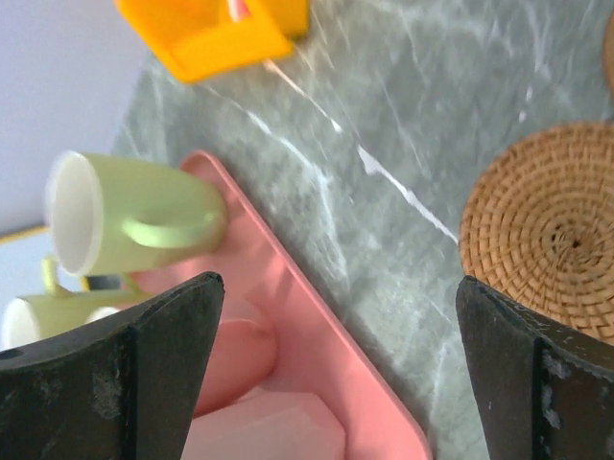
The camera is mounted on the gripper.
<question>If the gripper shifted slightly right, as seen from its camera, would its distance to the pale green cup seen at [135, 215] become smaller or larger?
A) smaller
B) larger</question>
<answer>B)</answer>
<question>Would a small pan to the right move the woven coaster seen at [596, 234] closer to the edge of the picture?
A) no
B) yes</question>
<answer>A)</answer>
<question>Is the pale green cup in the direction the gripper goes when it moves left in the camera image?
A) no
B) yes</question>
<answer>B)</answer>
